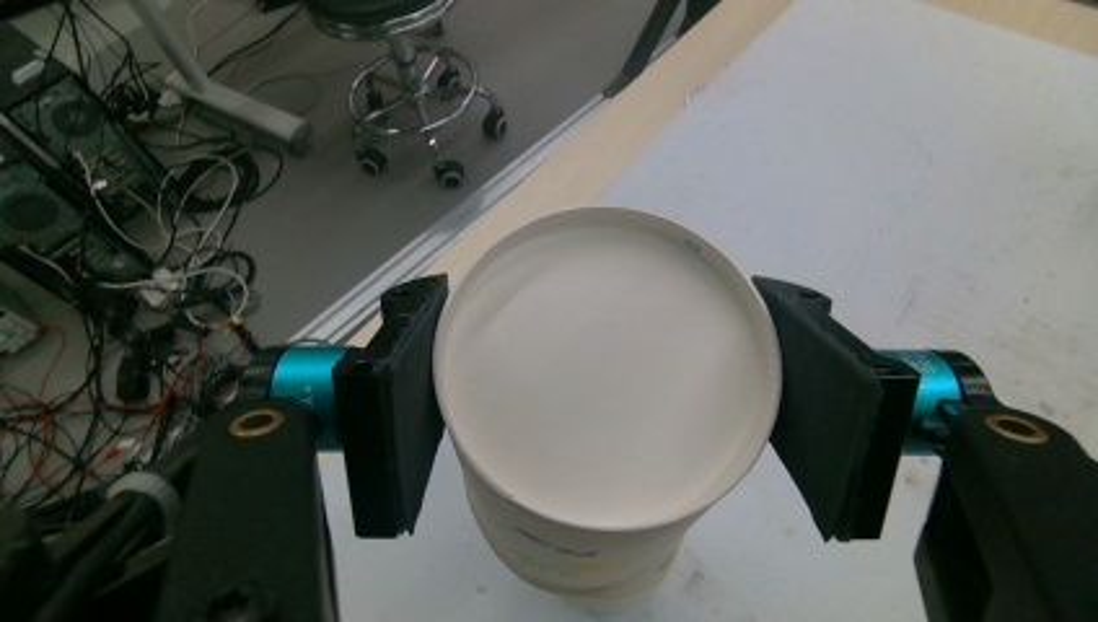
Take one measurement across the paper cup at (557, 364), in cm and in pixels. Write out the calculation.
Real size ~ 4.6 cm
Endpoints: (460, 288), (722, 494)
Size in pixels = sqrt((722 - 460)**2 + (494 - 288)**2) = 333 px
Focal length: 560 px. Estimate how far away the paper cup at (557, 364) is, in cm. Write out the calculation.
Distance from the camera = focal length * real size / size in pixels = 560 * 4.6 / 333 = 7.7 cm
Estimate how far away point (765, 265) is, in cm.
42.5
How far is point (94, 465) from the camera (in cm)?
107.1
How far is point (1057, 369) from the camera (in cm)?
37.0
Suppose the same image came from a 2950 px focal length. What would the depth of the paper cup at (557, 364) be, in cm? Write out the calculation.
Distance from the camera = focal length * real size / size in pixels = 2950 * 4.6 / 333 = 40.8 cm
